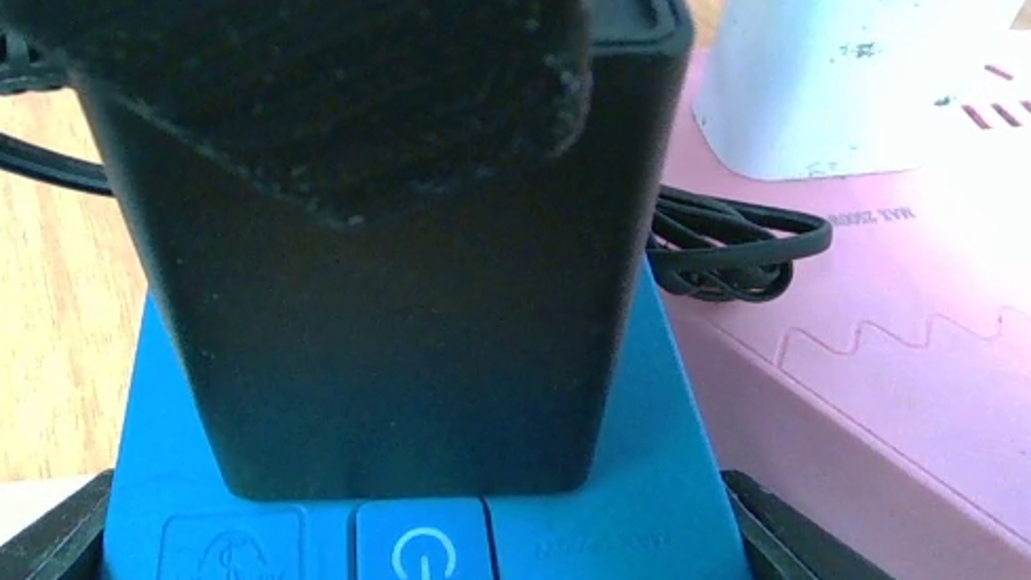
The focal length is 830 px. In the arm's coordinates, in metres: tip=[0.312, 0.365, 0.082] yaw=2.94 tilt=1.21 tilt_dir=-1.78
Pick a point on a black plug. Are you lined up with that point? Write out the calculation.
Black plug: pixel (405, 275)
Spot straight below the gripper: (423, 519)
Error right in the picture ≈ -0.003 m
Error up in the picture ≈ -0.005 m, ignoring height (the point only appears above the landing spot because of the viewpoint)
Picture right, in the arm's axes = (cos(yaw), sin(yaw)) = (cos(2.94), sin(2.94)) = (-0.980, 0.200)
Picture up, in the arm's axes = (-sin(yaw), cos(yaw)) = (-0.200, -0.980)
Move = error right × picture right + error up × picture up = -0.003 × (-0.980, 0.200) + (-0.005) × (-0.200, -0.980) = (0.004, 0.004) m
Target = tip + move = (0.312, 0.365) + (0.004, 0.004) = (0.316, 0.369) m
Length of the move = √(0.004² + 0.004²) = 0.006 m
Lined up (within 0.02 m)? 0.006 < 0.02, so yes
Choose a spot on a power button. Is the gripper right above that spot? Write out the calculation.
Power button: pixel (424, 566)
Spot straight below the gripper: (423, 519)
Error right in the picture ≈ 0.000 m
Error up in the picture ≈ -0.013 m
Picture right, in the arm's axes = (cos(yaw), sin(yaw)) = (cos(2.94), sin(2.94)) = (-0.980, 0.200)
Picture up, in the arm's axes = (-sin(yaw), cos(yaw)) = (-0.200, -0.980)
Move = error right × picture right + error up × picture up = 0.000 × (-0.980, 0.200) + (-0.013) × (-0.200, -0.980) = (0.003, 0.013) m
Target = tip + move = (0.312, 0.365) + (0.003, 0.013) = (0.315, 0.378) m
Length of the move = √(0.003² + 0.013²) = 0.013 m
Lined up (within 0.02 m)? 0.013 < 0.02, so yes
